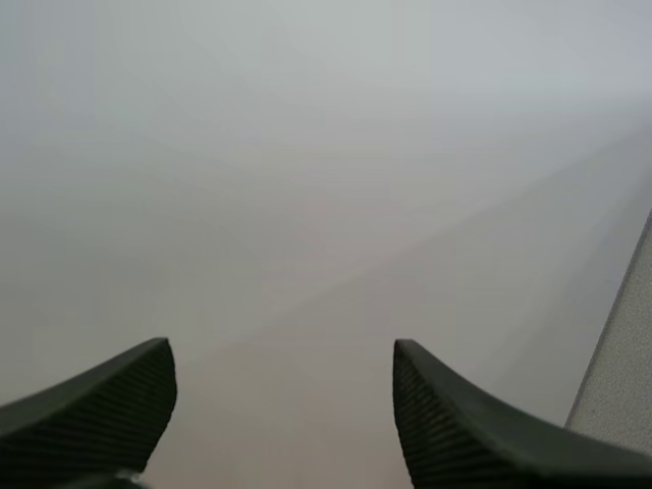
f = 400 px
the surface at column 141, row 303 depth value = 17.9 in
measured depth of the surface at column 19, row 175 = 15.6 in
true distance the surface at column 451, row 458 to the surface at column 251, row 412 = 19.3 in
